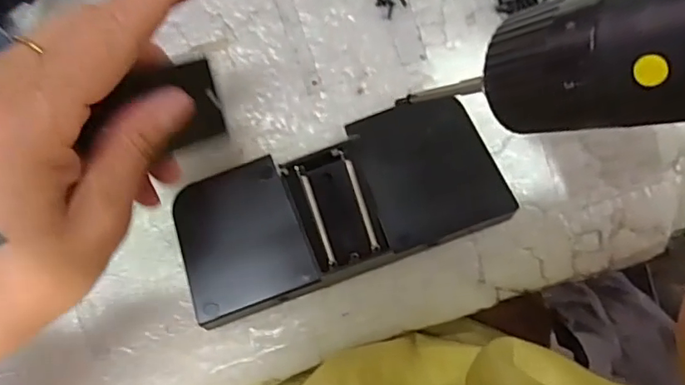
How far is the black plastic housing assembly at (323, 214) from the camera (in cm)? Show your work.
Edges: (182, 261), (487, 149)
True span ≈ 16.3 cm
Span in the image = √((487 − 182)² + (261 − 149)²) = 325 px
Focal length ≈ 520 px
Depth = focal length × true span / span in the image = 520 × 16.3 / 325 = 26.1 cm
